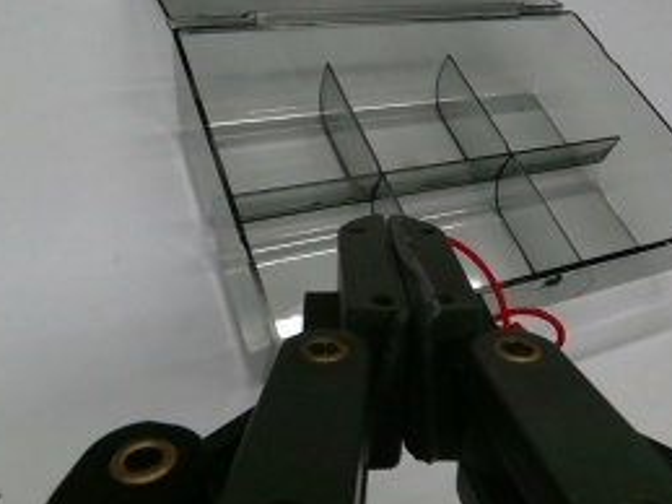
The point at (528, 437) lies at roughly 5.9 cm from the camera.
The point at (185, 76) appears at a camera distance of 18.6 cm.
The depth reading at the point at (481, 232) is 23.1 cm.
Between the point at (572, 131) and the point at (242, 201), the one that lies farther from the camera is the point at (572, 131).
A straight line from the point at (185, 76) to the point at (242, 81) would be 6.3 cm long.
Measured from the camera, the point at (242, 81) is 24.6 cm away.
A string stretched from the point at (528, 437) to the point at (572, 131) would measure 24.3 cm.
